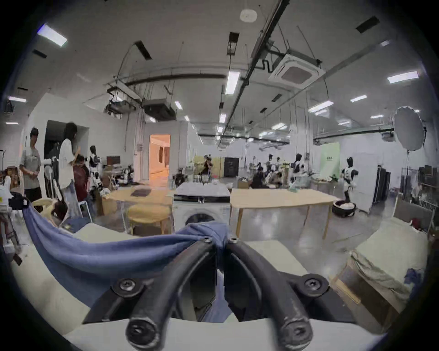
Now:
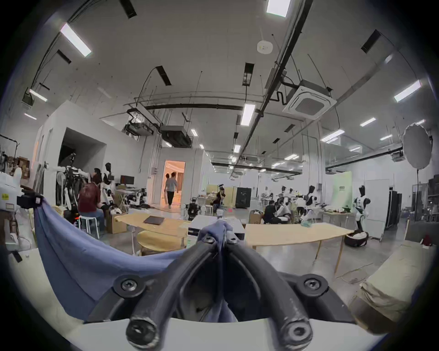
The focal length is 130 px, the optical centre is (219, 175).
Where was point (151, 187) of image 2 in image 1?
[138, 164]
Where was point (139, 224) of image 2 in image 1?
[127, 198]
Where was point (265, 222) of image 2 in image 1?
[252, 188]
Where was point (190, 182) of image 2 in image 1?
[176, 155]
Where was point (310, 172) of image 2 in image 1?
[298, 141]
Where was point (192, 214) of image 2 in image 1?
[179, 183]
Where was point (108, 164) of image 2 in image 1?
[92, 147]
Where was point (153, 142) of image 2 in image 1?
[137, 118]
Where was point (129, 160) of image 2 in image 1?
[114, 140]
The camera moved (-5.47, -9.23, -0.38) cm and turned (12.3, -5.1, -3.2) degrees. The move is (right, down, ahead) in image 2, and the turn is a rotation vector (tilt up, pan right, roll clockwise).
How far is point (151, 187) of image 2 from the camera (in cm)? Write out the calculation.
In image 1: (138, 164)
Lens distortion: too large to triangulate
Depth by eye ≈ 584.3 cm
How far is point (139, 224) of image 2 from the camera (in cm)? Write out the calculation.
In image 1: (127, 198)
Lens distortion: too large to triangulate
Depth by eye ≈ 127.9 cm
